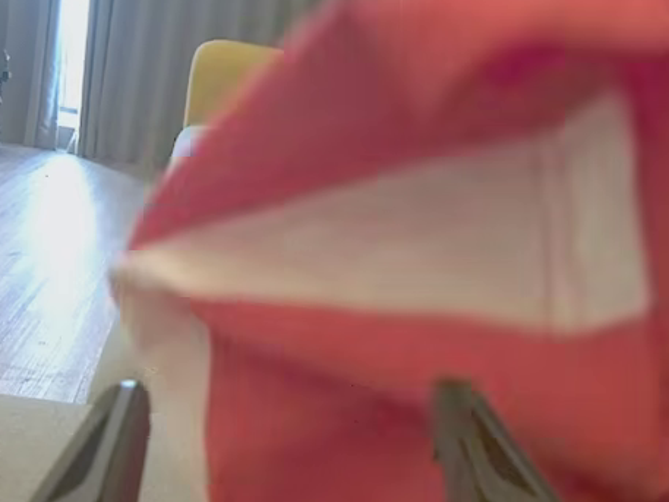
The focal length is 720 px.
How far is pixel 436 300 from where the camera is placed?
12.3 cm

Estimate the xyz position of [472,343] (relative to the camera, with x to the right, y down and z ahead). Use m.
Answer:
(0.023, 0.016, 0.121)

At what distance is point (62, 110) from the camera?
3.658 metres

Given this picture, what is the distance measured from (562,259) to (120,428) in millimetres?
74

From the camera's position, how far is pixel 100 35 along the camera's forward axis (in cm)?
362.0

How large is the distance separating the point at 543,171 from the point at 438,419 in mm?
46

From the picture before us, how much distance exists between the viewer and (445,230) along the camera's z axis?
12.3 centimetres

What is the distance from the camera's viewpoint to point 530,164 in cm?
12.0

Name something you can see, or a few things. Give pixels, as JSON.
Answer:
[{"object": "garment", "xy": [663, 267]}]

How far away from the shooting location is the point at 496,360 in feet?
0.396

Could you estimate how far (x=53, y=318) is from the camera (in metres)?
1.588

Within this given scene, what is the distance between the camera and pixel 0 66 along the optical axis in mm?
3296

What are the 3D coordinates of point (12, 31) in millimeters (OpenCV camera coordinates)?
(-1565, -1067, 3513)
